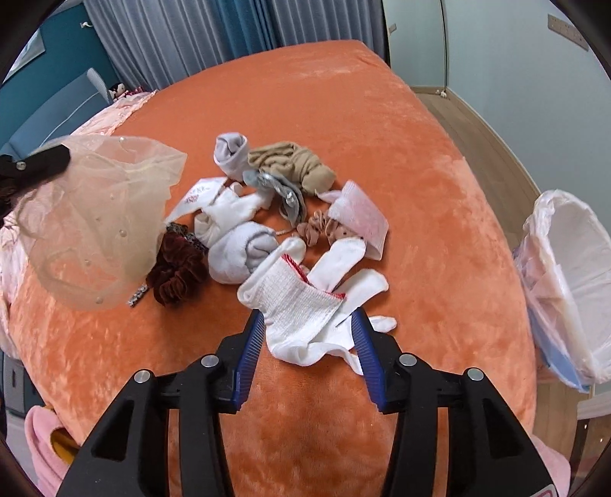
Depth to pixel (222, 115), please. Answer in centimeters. approx. 46.2 cm
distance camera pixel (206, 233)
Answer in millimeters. approx. 221 mm
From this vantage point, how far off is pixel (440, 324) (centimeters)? approx. 16.1 cm
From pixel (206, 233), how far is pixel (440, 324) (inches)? approx. 8.9 in
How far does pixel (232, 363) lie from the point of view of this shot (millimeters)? approx. 77 mm
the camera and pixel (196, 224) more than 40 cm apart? no
